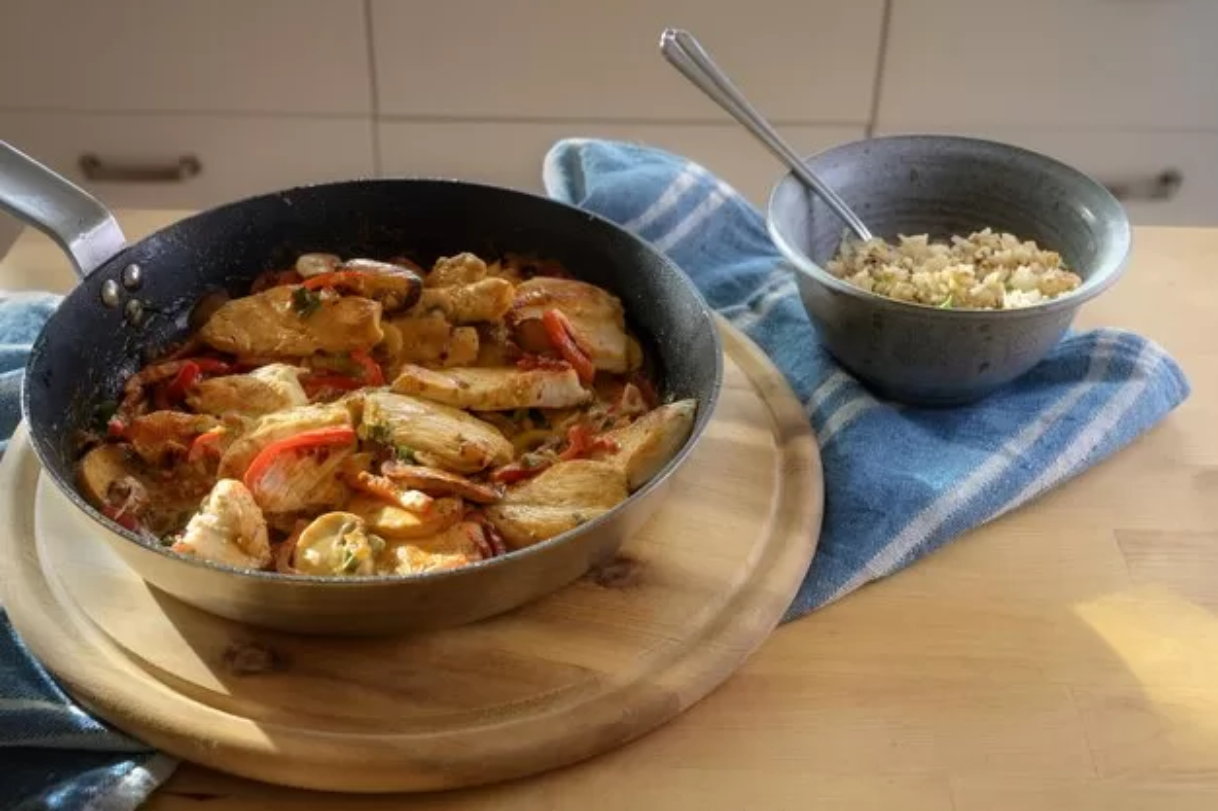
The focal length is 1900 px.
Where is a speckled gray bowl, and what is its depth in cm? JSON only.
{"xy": [944, 211], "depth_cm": 93.9}
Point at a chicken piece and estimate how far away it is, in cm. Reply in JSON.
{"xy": [495, 387], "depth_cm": 81.7}
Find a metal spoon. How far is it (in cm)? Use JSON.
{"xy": [748, 115], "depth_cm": 90.3}
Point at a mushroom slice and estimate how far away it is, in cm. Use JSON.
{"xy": [337, 547], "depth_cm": 72.9}
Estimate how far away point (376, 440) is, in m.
0.781
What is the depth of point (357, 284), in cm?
84.8
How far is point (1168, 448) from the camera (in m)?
0.864
